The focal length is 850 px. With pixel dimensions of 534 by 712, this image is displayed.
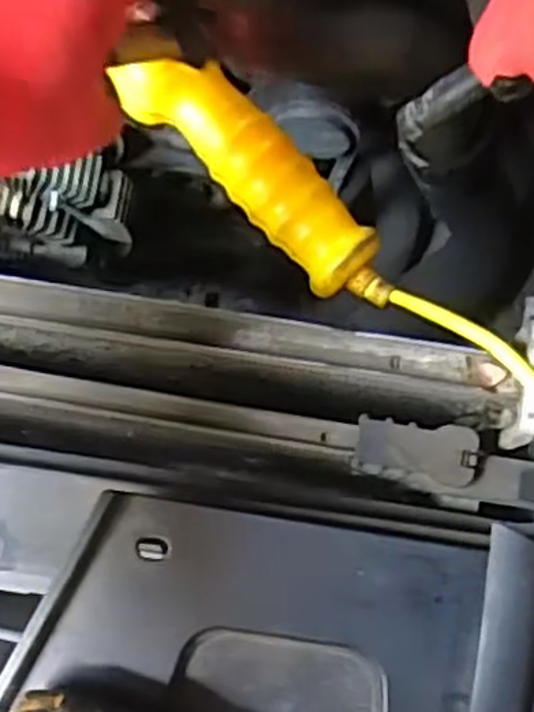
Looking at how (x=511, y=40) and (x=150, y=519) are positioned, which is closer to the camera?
(x=511, y=40)

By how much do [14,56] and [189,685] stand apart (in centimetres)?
23.1

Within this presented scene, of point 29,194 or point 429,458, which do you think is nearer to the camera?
point 429,458

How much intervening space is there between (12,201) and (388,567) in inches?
17.29

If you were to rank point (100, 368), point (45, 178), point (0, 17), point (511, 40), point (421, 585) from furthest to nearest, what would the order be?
1. point (45, 178)
2. point (100, 368)
3. point (421, 585)
4. point (511, 40)
5. point (0, 17)

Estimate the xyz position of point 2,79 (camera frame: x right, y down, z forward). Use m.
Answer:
(-0.065, -0.066, 0.237)

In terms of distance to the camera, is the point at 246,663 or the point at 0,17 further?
the point at 246,663

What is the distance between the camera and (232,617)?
33.9cm

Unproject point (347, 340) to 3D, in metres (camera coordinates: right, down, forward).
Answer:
(0.033, -0.004, 0.345)

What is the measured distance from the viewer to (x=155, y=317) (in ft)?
1.15

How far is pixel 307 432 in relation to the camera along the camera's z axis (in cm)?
35.1

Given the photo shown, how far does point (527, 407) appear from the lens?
32.8 cm

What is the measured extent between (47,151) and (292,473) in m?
0.20

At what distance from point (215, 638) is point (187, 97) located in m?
0.23

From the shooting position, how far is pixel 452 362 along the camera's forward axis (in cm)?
34.2

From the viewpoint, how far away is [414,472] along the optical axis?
340 mm

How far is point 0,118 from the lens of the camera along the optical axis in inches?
9.56

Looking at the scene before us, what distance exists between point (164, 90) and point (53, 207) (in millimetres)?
278

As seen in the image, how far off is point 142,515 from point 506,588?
0.15 meters

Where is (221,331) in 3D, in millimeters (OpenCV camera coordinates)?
(-17, -8, 348)

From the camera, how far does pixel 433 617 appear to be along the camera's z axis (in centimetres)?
33.1

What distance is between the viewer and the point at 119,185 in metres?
0.67

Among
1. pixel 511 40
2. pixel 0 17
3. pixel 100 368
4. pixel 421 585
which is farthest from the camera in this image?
pixel 100 368
